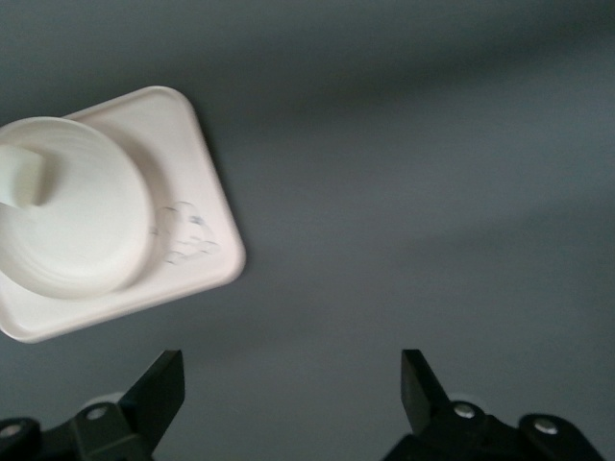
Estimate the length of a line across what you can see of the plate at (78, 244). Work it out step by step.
Real span ~ 20.4 cm
Edges: (76, 122), (76, 298)
Apparent span = 298 - 122 = 176 px
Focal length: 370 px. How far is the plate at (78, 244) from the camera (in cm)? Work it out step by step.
Depth = focal length * real span / apparent span = 370 * 20.4 / 176 = 42.9 cm
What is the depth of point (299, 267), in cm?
43.3
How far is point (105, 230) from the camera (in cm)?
42.5
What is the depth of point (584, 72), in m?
0.39
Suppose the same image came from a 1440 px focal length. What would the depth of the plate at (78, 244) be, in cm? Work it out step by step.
Depth = focal length * real span / apparent span = 1440 * 20.4 / 176 = 166.9 cm
